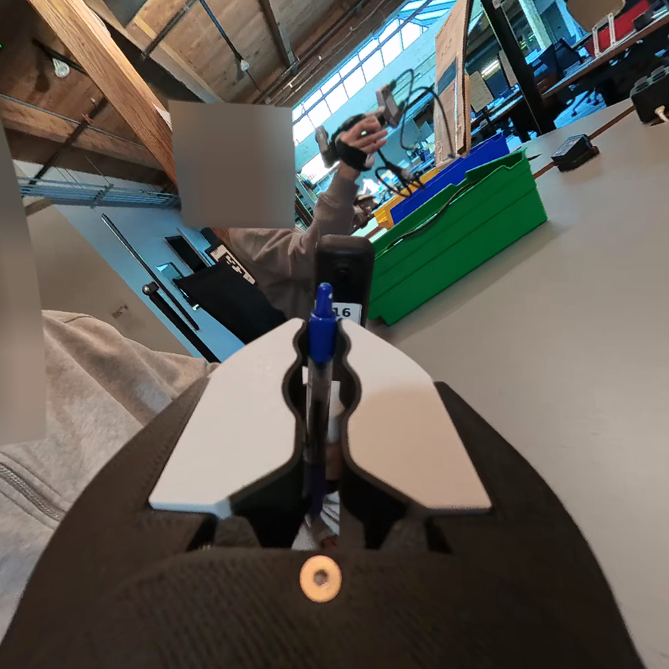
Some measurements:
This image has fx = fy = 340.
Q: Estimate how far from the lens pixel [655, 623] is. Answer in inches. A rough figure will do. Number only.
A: 5
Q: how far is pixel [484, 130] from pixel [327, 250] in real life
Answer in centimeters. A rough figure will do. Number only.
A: 434
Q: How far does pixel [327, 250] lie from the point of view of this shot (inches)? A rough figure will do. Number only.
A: 10
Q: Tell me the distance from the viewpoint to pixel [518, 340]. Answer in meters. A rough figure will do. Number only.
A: 0.31
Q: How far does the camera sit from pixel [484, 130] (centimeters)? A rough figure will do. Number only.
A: 372
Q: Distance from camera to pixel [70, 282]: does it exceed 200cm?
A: Yes
